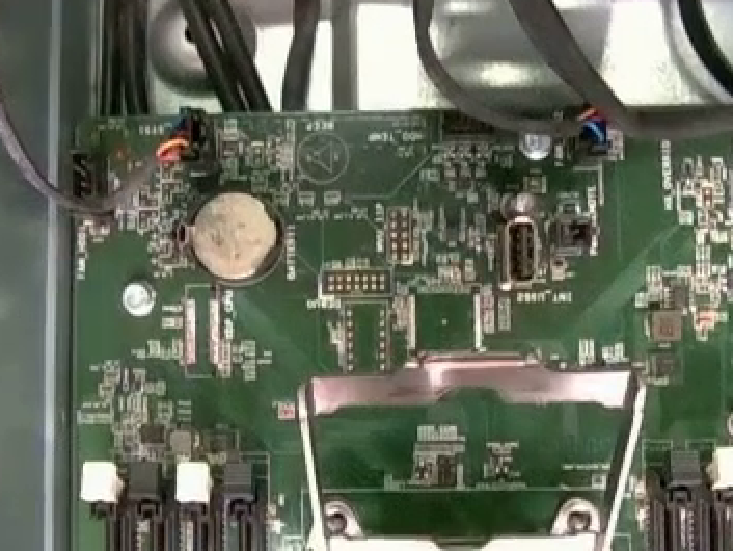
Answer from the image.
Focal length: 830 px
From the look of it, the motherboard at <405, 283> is 8 inches from the camera.
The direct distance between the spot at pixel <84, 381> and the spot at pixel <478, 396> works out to 4 inches.
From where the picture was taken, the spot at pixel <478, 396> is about 7 inches away.
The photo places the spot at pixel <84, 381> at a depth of 8 inches.
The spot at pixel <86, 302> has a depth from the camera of 8 inches.
